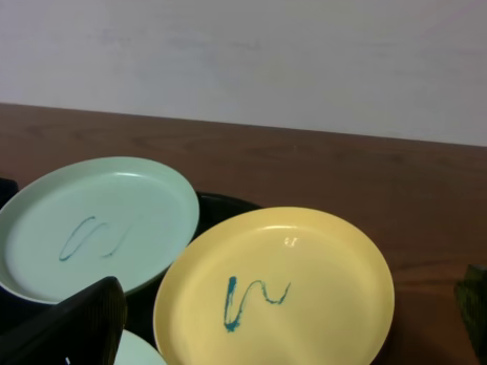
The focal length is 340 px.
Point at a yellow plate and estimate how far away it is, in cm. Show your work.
Position in the image: (276, 286)
Endpoints: (161, 285), (393, 285)
Size in pixels = 393 - 161 = 232 px
Real size ≈ 18.2 cm
Distance = focal length · real size / size in pixels = 340 · 18.2 / 232 = 26.7 cm
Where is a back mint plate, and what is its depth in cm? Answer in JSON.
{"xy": [91, 239], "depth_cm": 32.6}
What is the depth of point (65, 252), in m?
0.310
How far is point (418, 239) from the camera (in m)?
0.370
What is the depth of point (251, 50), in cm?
55.6
